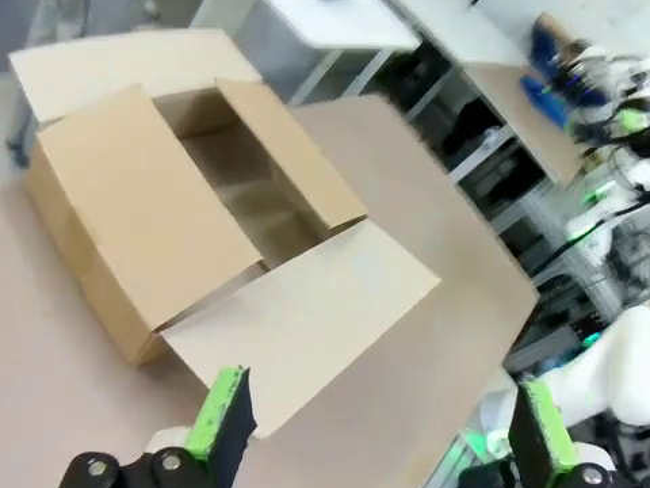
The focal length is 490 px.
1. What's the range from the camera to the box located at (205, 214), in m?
0.455m.
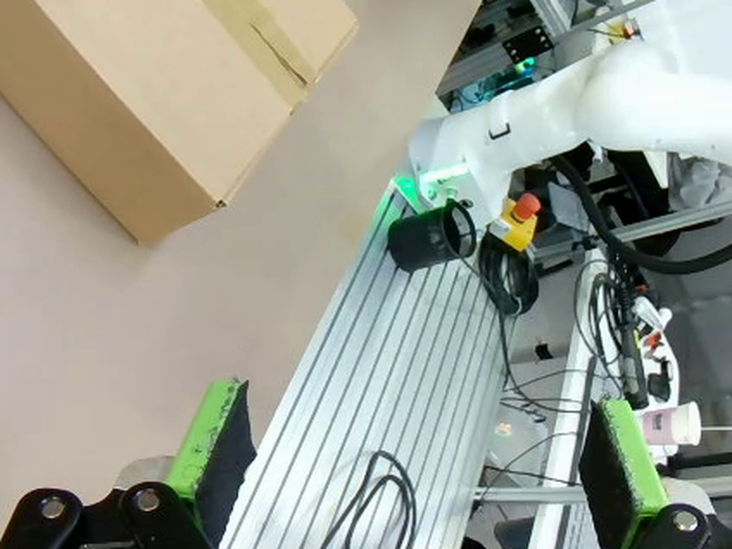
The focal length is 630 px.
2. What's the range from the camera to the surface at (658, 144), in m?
0.698m.
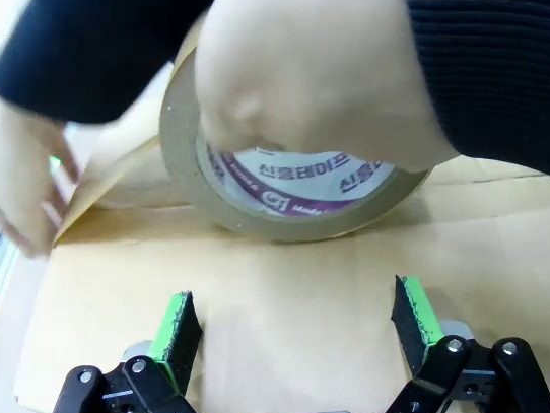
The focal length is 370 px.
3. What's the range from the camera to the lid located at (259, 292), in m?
0.157m.
